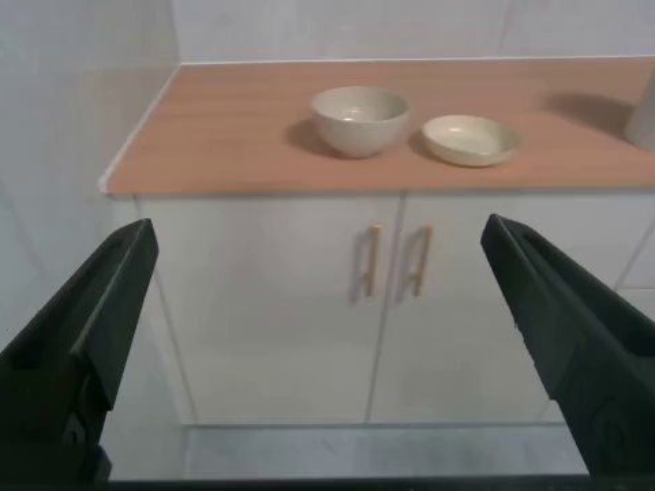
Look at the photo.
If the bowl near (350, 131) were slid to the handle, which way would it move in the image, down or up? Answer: down
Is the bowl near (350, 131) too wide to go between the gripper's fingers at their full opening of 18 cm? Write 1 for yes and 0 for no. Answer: 0
